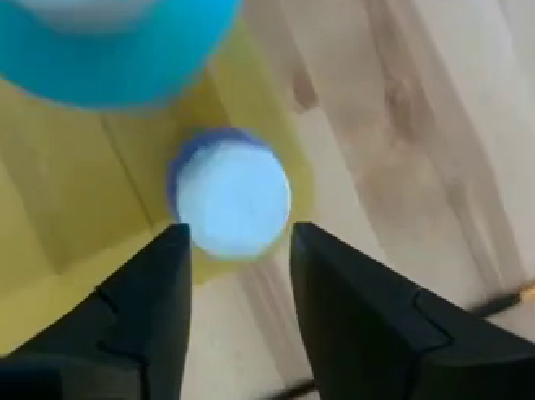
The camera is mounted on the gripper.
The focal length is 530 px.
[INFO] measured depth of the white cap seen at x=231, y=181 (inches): 5
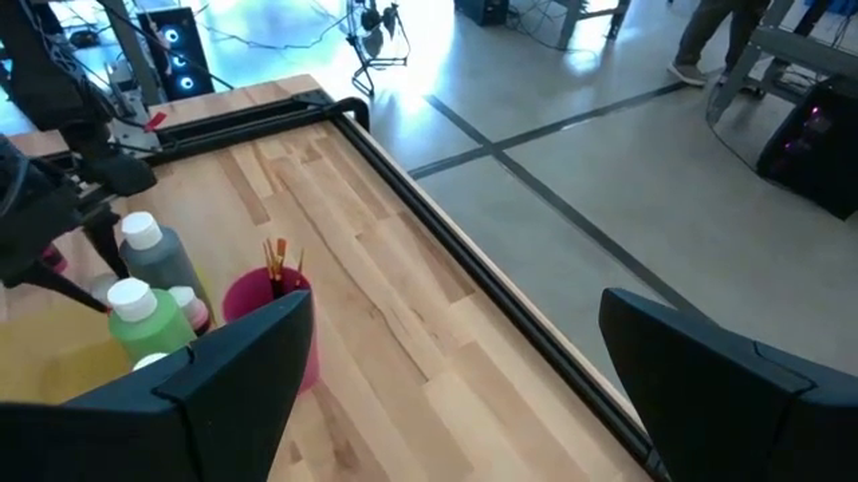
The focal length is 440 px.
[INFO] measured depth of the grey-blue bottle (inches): 15
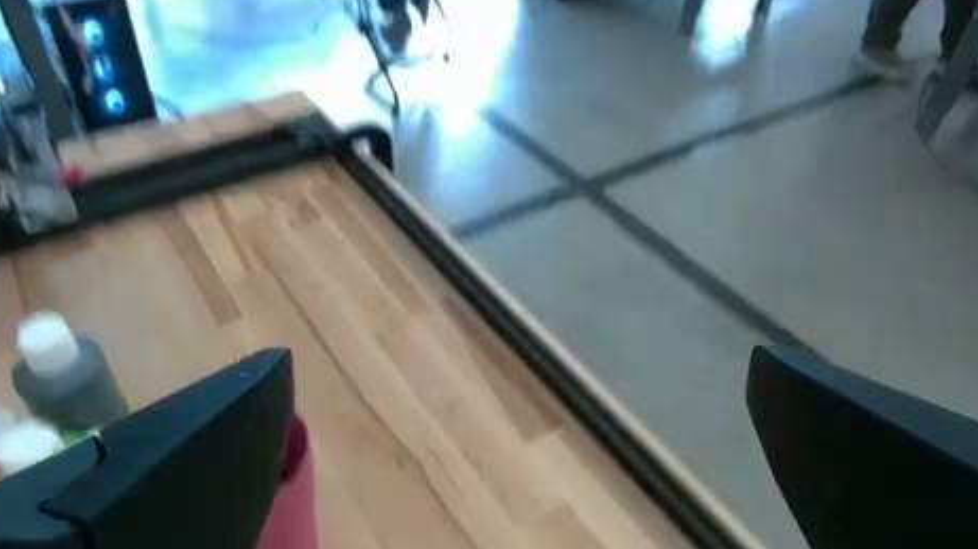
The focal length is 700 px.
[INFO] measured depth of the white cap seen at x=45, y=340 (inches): 15
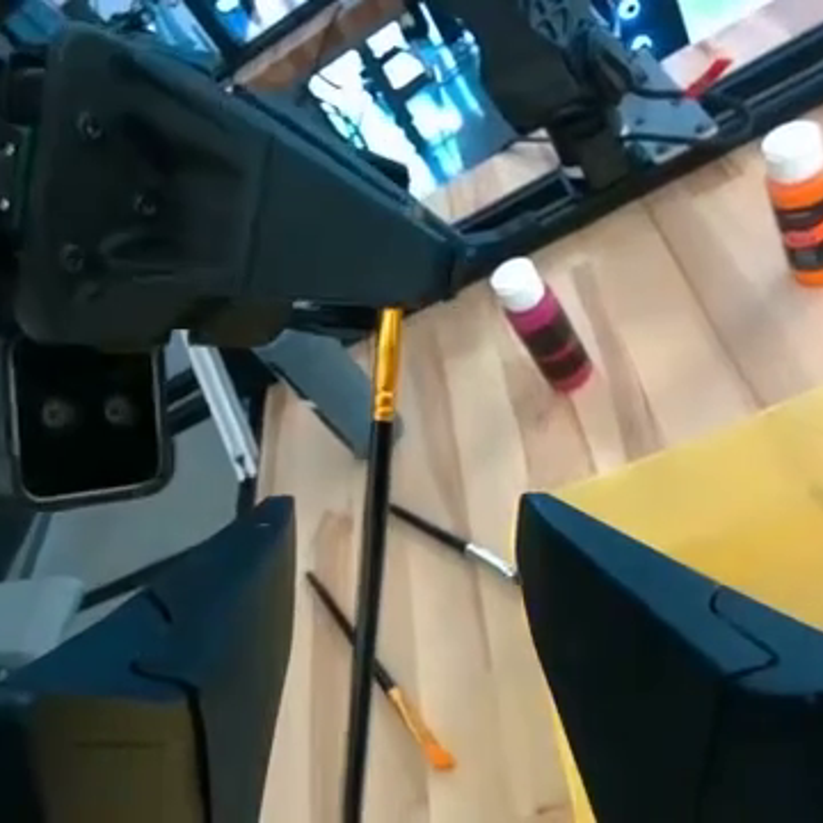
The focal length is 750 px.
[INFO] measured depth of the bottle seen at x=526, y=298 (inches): 18
